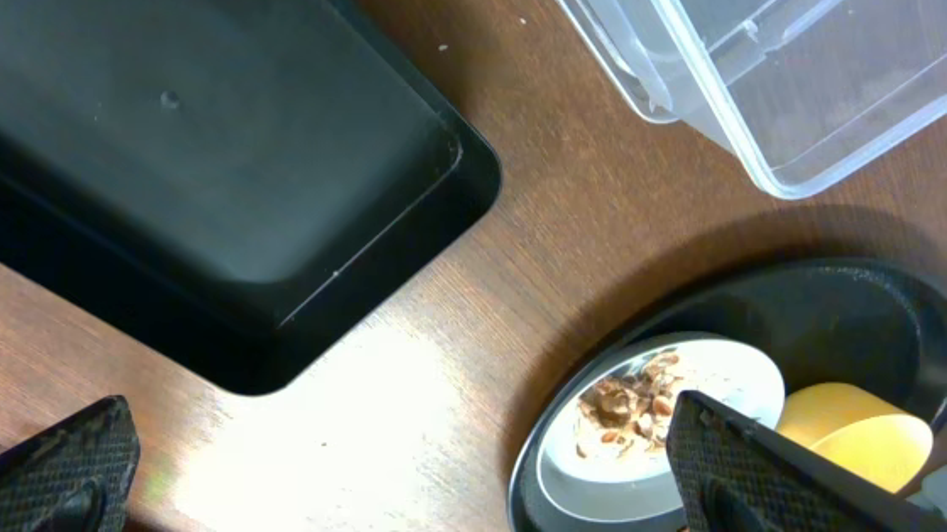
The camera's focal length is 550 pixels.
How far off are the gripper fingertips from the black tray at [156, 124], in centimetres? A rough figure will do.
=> 22
